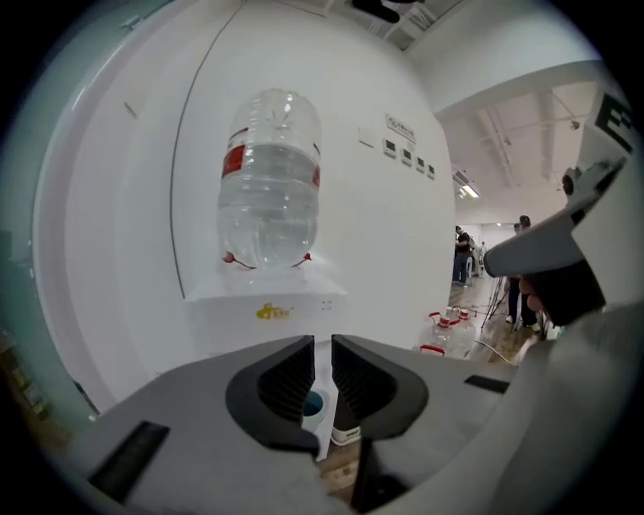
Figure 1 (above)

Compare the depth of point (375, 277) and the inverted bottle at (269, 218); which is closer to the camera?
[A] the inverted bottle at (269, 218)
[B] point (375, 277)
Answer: [A] the inverted bottle at (269, 218)
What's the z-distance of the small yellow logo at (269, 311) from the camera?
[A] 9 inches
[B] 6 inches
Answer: [A] 9 inches
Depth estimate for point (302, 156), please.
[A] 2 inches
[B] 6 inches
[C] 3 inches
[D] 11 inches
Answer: [D] 11 inches
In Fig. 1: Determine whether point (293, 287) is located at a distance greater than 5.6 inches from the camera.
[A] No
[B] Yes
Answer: [B] Yes
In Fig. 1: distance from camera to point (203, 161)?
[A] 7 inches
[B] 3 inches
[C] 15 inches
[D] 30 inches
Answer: [C] 15 inches
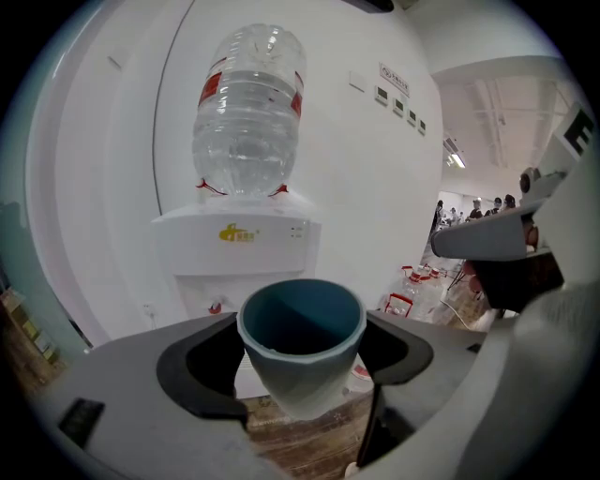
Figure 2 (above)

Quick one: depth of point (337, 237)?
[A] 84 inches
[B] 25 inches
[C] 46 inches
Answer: [B] 25 inches
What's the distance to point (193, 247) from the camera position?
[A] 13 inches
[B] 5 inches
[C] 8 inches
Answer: [C] 8 inches
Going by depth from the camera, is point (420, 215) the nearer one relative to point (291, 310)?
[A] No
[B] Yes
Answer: [A] No
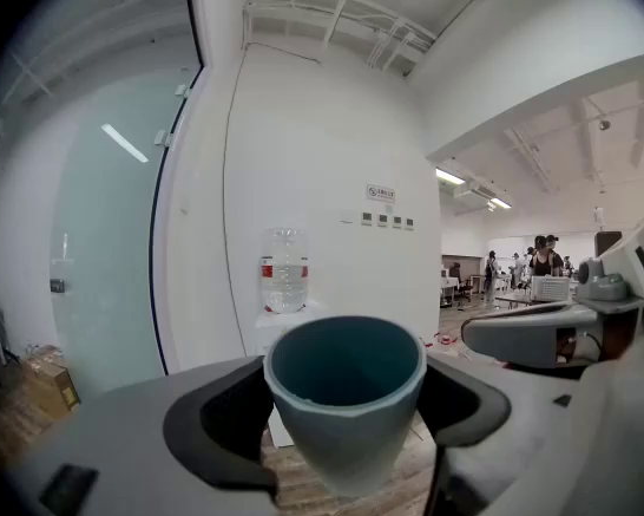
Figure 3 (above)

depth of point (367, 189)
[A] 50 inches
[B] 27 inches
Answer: [A] 50 inches
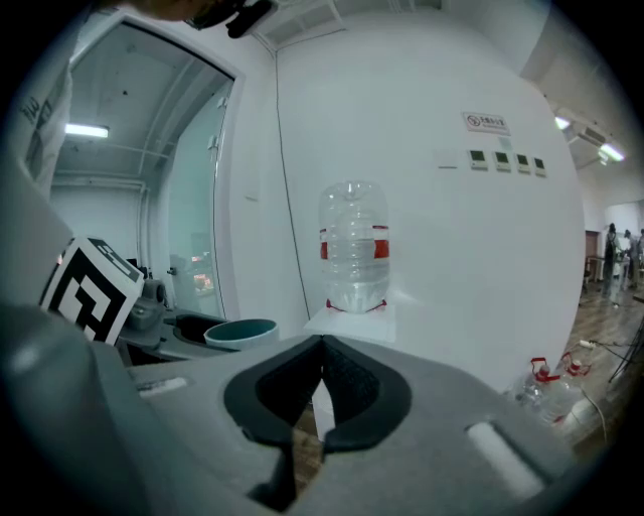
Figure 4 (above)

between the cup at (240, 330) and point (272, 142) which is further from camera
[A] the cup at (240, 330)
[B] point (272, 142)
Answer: [B] point (272, 142)
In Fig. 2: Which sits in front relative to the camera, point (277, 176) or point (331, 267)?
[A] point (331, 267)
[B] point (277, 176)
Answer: [B] point (277, 176)
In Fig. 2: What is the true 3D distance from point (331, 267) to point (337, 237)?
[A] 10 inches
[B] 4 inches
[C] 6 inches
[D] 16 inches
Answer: [C] 6 inches
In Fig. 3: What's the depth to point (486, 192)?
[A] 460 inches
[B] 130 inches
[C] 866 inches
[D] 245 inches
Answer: [B] 130 inches
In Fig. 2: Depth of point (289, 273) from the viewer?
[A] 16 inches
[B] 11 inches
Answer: [B] 11 inches
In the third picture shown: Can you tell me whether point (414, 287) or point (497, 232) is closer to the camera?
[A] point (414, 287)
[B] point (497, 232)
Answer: [A] point (414, 287)
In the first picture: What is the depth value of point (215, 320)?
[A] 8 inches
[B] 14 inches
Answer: [A] 8 inches
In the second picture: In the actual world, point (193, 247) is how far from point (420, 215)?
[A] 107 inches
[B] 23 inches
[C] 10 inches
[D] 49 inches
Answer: [D] 49 inches
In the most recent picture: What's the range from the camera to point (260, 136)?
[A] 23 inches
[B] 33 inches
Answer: [B] 33 inches
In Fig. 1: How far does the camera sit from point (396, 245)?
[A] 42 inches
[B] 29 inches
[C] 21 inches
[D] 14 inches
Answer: [B] 29 inches
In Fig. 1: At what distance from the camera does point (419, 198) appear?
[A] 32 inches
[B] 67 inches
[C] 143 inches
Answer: [A] 32 inches
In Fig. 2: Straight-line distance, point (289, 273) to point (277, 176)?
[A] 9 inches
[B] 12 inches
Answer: [A] 9 inches
